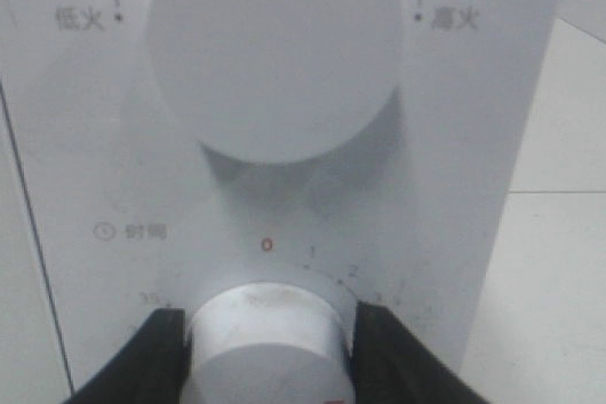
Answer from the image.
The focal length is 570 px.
Input: how do i move the hand so it points straight at the power knob located at (273, 52), left/right and up/down
Output: 0.0 centimeters to the right, 6.3 centimeters up
Input: how far r the fingers from the timer knob located at (266, 372)
Output: 1.0 centimeters
